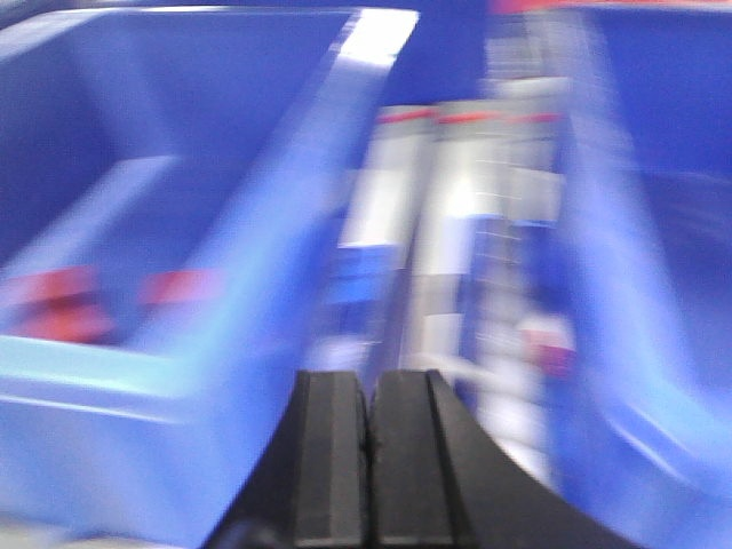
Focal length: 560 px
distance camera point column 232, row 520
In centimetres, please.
It's roughly 7.3 centimetres from the lens.
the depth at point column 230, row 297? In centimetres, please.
Somewhere near 21.4 centimetres.
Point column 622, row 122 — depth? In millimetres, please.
The camera is 578 millimetres from point column 622, row 122.
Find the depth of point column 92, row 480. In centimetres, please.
Maybe 25.3 centimetres.
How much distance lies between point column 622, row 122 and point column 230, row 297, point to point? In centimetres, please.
Estimated: 50.3 centimetres.
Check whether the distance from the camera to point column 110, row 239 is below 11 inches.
No
